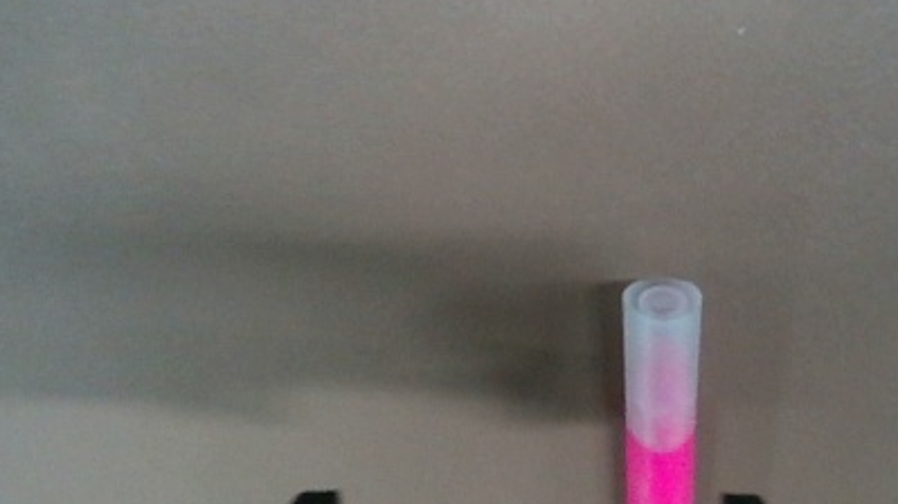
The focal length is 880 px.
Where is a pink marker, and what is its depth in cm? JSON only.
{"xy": [658, 307], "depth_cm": 17.5}
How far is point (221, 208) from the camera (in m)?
0.166
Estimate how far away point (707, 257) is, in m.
0.172
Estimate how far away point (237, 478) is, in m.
0.206
